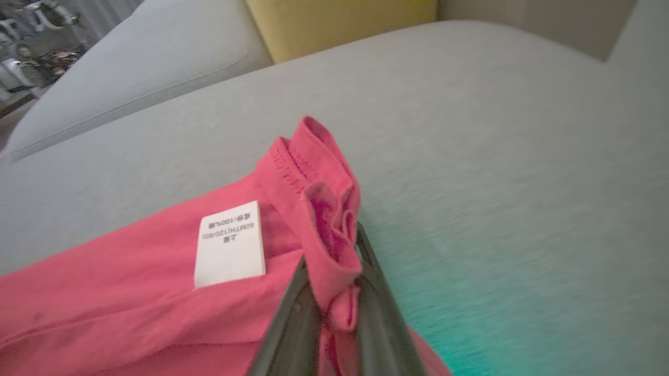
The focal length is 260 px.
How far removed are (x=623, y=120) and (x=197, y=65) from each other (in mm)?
579

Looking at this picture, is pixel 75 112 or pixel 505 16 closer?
pixel 505 16

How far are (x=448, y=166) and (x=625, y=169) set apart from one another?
0.093m

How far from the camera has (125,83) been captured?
1.520ft

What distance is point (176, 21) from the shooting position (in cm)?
64.8

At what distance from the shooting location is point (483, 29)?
0.291m

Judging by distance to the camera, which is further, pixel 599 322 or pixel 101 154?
pixel 101 154

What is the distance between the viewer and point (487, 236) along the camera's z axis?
0.122 meters

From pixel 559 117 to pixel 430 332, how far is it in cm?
16.7

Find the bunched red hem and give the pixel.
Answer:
(334, 219)

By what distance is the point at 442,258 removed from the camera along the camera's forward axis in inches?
4.70

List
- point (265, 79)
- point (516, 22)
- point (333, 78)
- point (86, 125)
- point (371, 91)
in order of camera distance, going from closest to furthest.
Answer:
point (371, 91) < point (333, 78) < point (265, 79) < point (516, 22) < point (86, 125)

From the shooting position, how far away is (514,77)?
0.202 m

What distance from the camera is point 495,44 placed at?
0.251m

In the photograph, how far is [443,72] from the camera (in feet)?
0.723

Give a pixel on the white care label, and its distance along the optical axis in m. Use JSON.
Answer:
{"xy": [230, 242], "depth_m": 0.119}

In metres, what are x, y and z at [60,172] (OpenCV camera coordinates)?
(-0.254, -0.034, 0.227)

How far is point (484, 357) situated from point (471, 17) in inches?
20.56

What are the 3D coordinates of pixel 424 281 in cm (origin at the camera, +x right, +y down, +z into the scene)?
(4.0, 3.2, 11.5)
